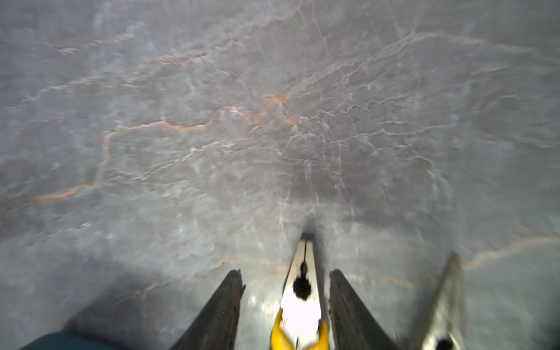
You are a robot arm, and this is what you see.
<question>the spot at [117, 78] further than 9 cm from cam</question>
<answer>Yes.</answer>
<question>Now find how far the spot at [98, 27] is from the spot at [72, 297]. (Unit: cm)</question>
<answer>22 cm.</answer>
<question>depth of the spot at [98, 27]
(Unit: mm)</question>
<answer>151 mm.</answer>
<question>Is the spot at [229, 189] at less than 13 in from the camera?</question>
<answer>Yes.</answer>
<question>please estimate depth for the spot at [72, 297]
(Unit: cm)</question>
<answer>19 cm.</answer>
